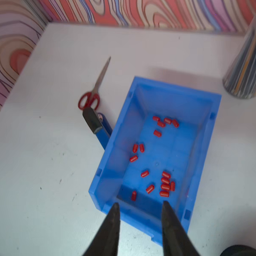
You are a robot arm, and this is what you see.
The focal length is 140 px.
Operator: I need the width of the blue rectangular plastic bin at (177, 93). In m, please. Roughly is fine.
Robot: Approximately 0.16 m.
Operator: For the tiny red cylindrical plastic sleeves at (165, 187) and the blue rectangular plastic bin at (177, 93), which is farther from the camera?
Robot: The tiny red cylindrical plastic sleeves.
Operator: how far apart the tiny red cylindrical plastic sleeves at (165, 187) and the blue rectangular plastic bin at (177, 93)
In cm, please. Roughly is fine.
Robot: Approximately 18 cm.
